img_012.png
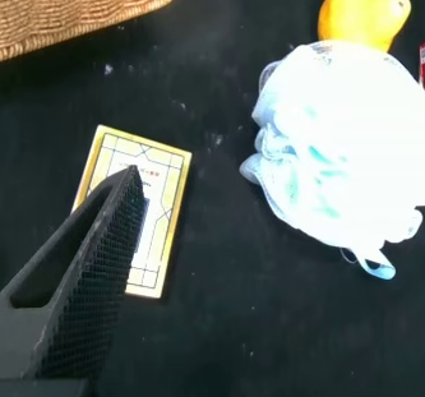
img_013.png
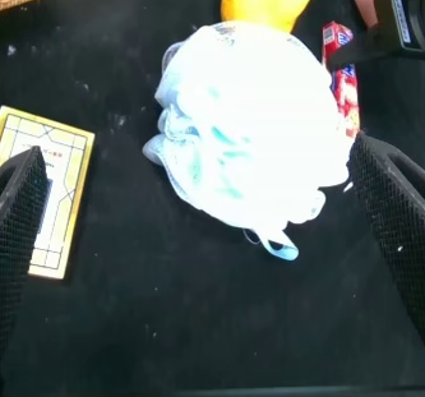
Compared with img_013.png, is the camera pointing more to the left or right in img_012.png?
Left.

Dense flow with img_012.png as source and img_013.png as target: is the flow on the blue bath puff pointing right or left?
Left.

